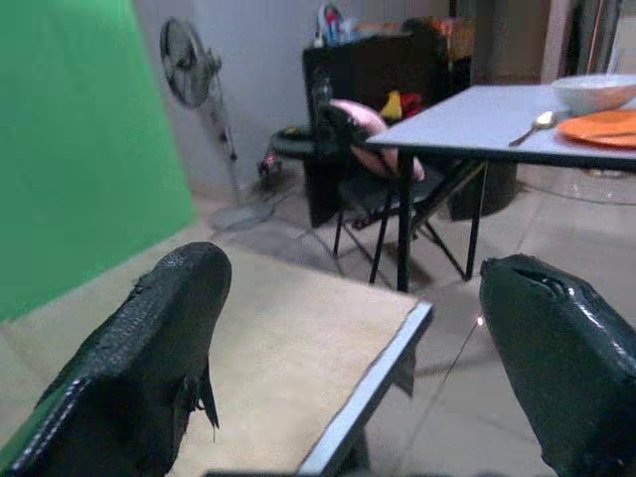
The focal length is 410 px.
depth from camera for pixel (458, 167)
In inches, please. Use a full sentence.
The camera sees pixel (458, 167) at a depth of 37.6 in.

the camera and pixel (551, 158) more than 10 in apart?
Yep.

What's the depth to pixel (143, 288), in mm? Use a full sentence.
Relative to the camera, pixel (143, 288) sits at a depth of 73 mm.

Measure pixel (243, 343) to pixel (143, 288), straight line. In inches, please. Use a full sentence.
distance from pixel (243, 343) to pixel (143, 288) is roughly 10.0 in

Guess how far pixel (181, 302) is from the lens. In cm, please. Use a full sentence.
Measured from the camera, pixel (181, 302) is 7.4 cm away.

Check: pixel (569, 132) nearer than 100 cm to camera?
Yep.

